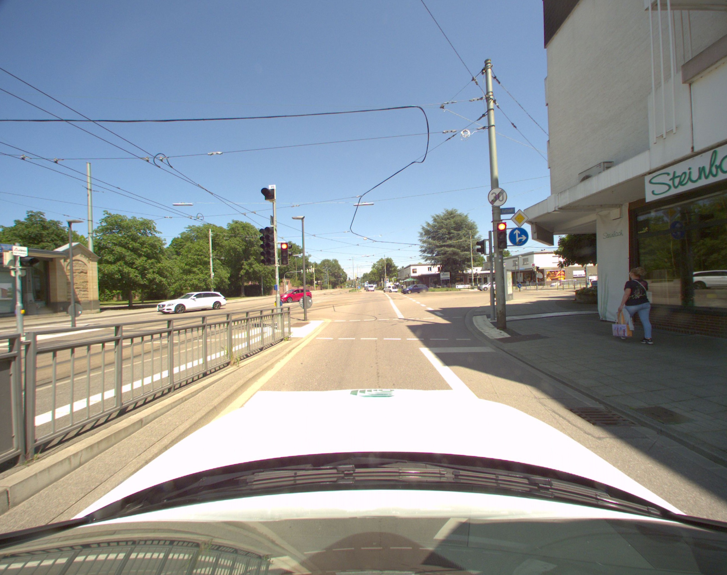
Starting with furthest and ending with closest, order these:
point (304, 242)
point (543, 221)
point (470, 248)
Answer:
point (470, 248)
point (304, 242)
point (543, 221)

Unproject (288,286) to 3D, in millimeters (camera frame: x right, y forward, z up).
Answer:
(-21104, 71913, -130)

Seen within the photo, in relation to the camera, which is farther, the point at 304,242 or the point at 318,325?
the point at 304,242

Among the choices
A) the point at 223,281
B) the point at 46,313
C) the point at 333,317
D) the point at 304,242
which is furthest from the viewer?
the point at 223,281

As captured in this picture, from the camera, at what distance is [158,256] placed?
91.4ft

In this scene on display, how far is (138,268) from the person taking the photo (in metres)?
25.3

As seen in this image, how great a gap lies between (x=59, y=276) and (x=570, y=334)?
2985 centimetres

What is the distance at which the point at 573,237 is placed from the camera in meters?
14.2

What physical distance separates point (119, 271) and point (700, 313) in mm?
35347

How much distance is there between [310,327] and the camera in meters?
10.2

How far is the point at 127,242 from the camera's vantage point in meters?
26.1

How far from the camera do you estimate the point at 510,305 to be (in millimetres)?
15598

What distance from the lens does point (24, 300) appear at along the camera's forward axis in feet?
58.2

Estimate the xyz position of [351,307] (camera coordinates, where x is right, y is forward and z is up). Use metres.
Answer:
(-1.24, 19.53, -1.50)

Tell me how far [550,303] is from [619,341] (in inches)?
385

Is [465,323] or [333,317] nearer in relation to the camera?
[465,323]

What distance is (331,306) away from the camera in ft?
69.7

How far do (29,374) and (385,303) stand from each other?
1929cm

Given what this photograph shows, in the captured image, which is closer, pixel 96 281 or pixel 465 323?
pixel 465 323

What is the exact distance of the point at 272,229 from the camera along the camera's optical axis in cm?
958

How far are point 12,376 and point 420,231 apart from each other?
6516 centimetres

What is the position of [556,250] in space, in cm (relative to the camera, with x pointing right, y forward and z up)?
(1119, 1617, 206)

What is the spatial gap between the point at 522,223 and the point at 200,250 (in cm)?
4174
